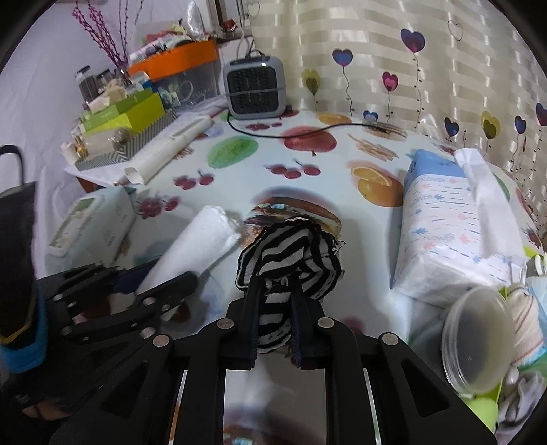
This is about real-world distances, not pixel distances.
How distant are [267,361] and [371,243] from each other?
134 mm

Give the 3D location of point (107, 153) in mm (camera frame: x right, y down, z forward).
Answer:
(-390, -180, 362)

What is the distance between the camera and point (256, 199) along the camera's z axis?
231 mm

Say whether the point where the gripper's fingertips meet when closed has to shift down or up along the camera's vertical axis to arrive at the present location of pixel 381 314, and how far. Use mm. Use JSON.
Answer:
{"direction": "down", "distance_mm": 29}

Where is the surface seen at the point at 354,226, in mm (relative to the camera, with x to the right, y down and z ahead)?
(79, -3, 193)

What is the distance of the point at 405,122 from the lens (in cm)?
40.0

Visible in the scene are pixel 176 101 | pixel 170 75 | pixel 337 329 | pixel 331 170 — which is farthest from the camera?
pixel 176 101

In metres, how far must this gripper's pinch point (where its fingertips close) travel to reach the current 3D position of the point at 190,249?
0.072

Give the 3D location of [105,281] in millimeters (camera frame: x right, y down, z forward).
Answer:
(-129, 40, 121)

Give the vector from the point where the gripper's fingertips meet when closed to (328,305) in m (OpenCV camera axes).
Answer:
(0.041, 0.021, 0.019)

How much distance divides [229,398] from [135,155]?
49.0 centimetres

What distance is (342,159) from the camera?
267 mm

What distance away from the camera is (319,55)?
0.354m

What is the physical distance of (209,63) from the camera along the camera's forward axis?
48.6 cm

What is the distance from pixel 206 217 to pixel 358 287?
135 mm

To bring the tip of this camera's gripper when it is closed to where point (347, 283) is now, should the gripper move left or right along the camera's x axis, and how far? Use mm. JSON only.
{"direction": "right", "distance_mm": 59}

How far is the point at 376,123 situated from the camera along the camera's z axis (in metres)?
0.347

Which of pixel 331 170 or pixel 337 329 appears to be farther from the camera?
pixel 331 170

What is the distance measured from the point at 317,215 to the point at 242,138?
8.46 inches

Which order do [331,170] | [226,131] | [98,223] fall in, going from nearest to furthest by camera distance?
[98,223] < [331,170] < [226,131]

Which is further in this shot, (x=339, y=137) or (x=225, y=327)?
(x=339, y=137)

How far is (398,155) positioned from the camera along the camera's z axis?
0.871 feet

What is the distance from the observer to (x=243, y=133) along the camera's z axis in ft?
1.143

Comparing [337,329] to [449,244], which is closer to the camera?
[337,329]

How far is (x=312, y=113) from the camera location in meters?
0.386

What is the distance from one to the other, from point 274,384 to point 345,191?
0.659 ft

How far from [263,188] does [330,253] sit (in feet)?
0.487
